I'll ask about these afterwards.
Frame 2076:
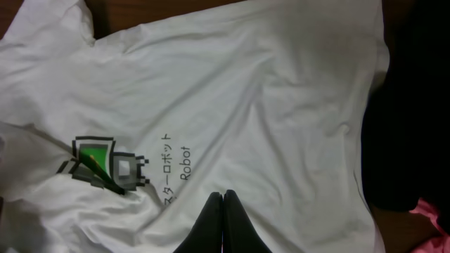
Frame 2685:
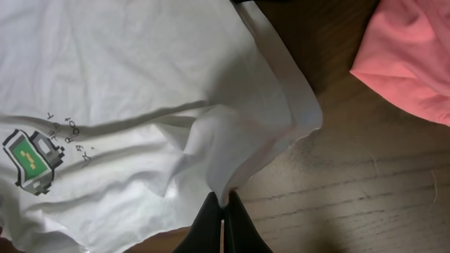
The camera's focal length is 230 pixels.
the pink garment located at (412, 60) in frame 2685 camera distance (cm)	15
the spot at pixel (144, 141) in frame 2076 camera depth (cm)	34
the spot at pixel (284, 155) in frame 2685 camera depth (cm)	22
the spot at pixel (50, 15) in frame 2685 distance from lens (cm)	26
